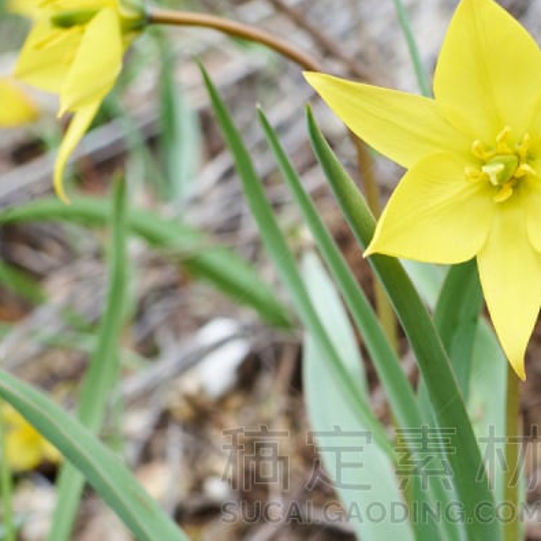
From the lens, the flower center seen at x=500, y=163 is about 24.2 cm away.
The camera is separated from the surface at x=463, y=92 by 23.8 cm.
From the lens, the yellow flower petal seen at x=512, y=284 is about 23.4 cm away.
The camera depth at the yellow tulip flower seen at x=495, y=157 is 24.3 cm.
The distance from the camera to the surface at x=506, y=40 is 23.2 cm.
The image puts the surface at x=437, y=155 at a depth of 24.0 cm.
From where the picture was taken, the surface at x=123, y=18 is about 27.2 cm away.
